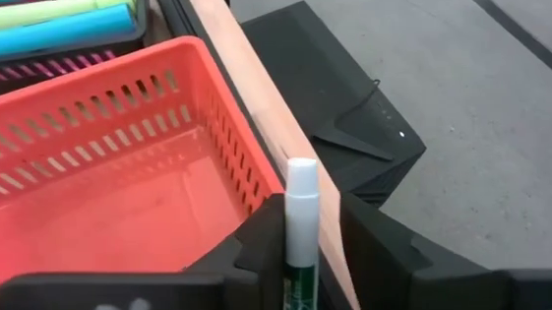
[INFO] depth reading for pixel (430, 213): 103.2cm.
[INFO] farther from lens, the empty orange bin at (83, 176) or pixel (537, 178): Pixel (537, 178).
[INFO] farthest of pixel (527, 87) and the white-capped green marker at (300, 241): Pixel (527, 87).
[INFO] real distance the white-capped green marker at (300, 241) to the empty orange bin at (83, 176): 14.0cm.
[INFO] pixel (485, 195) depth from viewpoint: 105.5cm.
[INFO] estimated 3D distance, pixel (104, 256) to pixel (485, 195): 119.6cm.
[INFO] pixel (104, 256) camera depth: 15.8cm.
